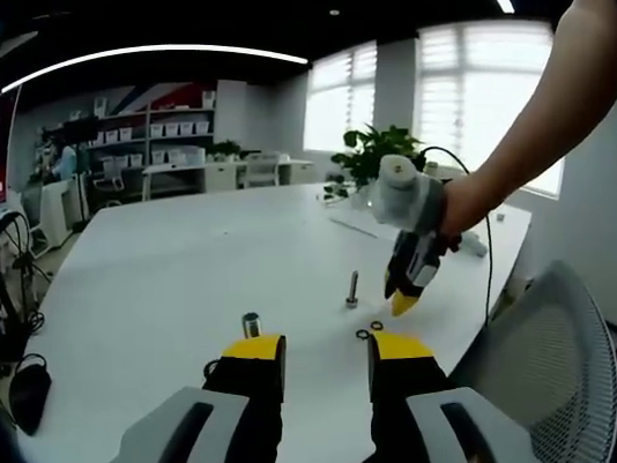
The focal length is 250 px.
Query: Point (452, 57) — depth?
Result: About 1.87 meters.
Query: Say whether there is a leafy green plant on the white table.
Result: Yes, there is a leafy green plant on the table.
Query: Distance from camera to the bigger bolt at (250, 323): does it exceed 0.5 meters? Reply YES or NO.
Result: NO.
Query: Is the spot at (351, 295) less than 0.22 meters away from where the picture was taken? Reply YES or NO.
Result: NO.
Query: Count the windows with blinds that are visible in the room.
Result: There are two windows with blinds.
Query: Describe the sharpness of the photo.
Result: Somewhat soft and blurry.
